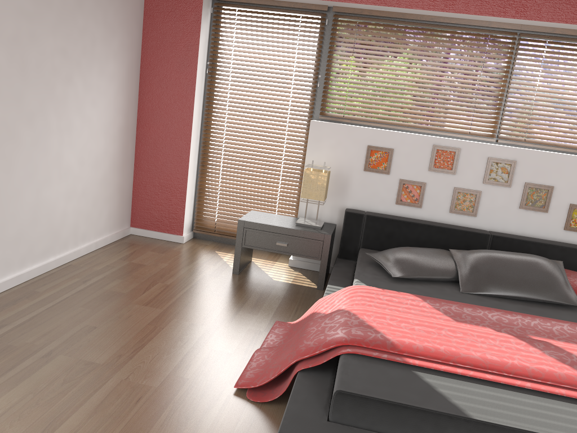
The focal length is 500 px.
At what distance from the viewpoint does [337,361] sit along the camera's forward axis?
88.9 inches

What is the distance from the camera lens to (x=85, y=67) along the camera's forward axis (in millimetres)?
3431

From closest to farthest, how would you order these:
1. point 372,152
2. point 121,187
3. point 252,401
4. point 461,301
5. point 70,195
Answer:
point 252,401, point 461,301, point 70,195, point 372,152, point 121,187

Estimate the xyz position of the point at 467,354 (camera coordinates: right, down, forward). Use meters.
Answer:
(0.75, 0.58, 2.10)

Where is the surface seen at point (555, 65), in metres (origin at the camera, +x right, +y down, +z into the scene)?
(2.04, -1.15, 3.83)

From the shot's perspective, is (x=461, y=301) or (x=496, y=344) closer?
(x=496, y=344)

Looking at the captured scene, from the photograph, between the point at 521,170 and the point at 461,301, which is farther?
the point at 521,170

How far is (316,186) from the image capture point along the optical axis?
3.69 meters

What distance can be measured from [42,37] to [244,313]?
80.6 inches

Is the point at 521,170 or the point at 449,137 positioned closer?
the point at 521,170

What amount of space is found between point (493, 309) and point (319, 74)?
2.36 metres

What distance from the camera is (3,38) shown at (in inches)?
105

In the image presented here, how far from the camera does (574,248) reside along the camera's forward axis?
3548 millimetres

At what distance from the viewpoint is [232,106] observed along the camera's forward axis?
427 centimetres

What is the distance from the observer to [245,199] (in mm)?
4430

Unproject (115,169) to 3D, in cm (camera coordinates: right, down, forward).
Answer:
(-140, -38, 405)

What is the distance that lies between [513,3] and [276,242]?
7.95 feet

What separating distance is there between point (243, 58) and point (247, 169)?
3.09 feet

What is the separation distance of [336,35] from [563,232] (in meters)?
2.31

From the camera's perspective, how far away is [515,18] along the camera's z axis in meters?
3.60

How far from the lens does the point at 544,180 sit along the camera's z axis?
368 cm

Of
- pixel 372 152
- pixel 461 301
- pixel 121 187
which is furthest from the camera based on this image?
pixel 121 187

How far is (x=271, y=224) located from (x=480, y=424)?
2.21 m
